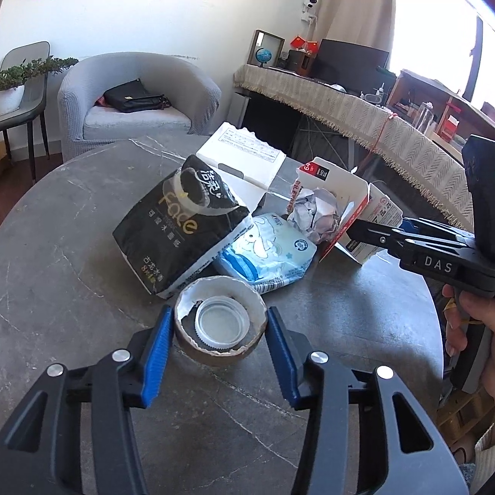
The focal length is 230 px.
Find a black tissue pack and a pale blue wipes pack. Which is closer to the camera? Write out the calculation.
Black tissue pack: pixel (179, 229), depth ≈ 12.8 cm
Pale blue wipes pack: pixel (270, 255), depth ≈ 16.9 cm
Depths: 12.8 < 16.9
Closer: black tissue pack
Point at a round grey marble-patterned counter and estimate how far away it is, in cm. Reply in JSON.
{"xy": [69, 267], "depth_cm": 13.8}
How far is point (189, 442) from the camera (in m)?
0.086
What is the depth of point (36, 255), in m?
0.135
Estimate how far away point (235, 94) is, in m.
1.332
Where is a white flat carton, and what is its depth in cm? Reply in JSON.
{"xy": [240, 156], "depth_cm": 20.5}
